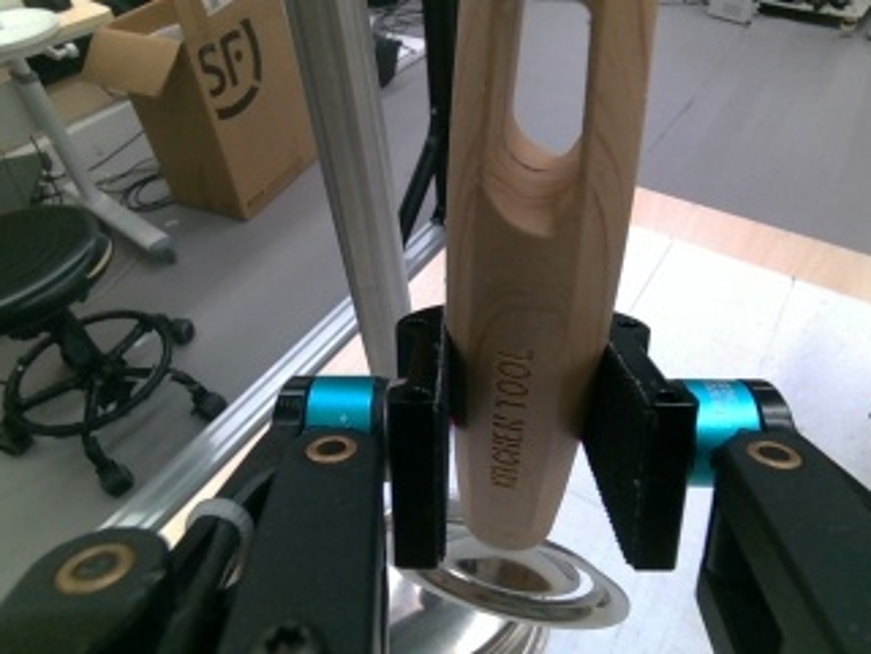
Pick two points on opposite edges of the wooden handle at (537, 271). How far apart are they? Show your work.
True size ~ 2.4 cm
Edge pixels: (447, 263), (615, 278)
Size in pixels = sqrt((615 - 447)**2 + (278 - 263)**2) = 169 px
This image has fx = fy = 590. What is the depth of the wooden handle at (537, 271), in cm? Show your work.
Distance = focal length * true size / size in pixels = 590 * 2.4 / 169 = 8.4 cm
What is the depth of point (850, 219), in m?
1.65
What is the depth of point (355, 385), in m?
0.09
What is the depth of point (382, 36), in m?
2.16
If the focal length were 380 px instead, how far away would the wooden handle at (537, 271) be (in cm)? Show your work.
Distance = focal length * true size / size in pixels = 380 * 2.4 / 169 = 5.4 cm
